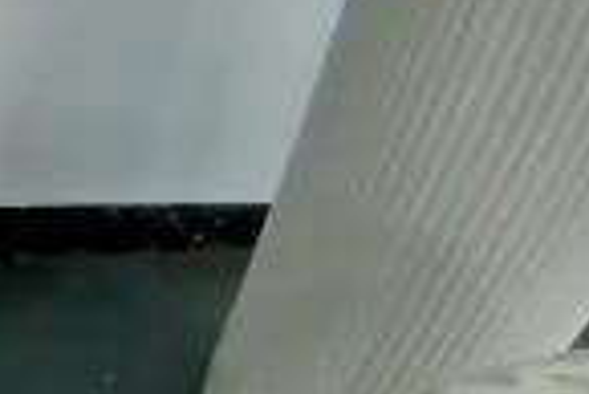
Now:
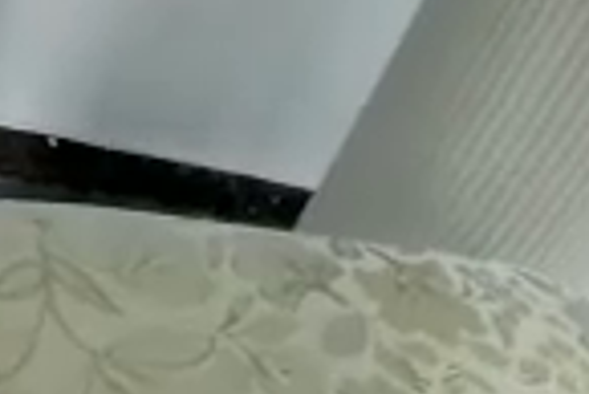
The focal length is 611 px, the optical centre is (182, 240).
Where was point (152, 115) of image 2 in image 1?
[66, 163]
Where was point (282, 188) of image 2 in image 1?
[230, 208]
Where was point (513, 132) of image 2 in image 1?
[488, 137]
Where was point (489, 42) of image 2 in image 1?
[440, 33]
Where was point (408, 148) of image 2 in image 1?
[362, 173]
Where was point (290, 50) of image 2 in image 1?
[203, 62]
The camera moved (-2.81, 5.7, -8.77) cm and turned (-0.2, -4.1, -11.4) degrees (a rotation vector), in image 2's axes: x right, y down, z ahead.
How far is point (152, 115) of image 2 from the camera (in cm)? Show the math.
Same point in image 1: (66, 163)
Lens distortion: small
With the camera's turn undone = (66, 163) rotated by (0.2, 4.1, 11.4) degrees = (128, 145)
Parallax in y = 145 - 115 = 30 px
Pixels from centre = 145 - 240 = -95 px
Depth = (focal length * move down - pixels from centre * move ahead) / parallax = (611 * 5.7 - (-95) * (-8.77)) / 30 = (3482.7 - 833.15) / 30 = 2649.55 / 30 = 88.3 cm
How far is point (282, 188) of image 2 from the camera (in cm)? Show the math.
Same point in image 1: (230, 208)
Lens distortion: small
With the camera's turn undone = (230, 208) rotated by (0.2, 4.1, 11.4) degrees = (280, 220)
Parallax in y = 220 - 188 = 32 px
Pixels from centre = 220 - 240 = -20 px
Depth = (focal length * move down - pixels from centre * move ahead) / parallax = (611 * 5.7 - (-20) * (-8.77)) / 32 = (3482.7 - 175.4) / 32 = 3307.3 / 32 = 103.4 cm
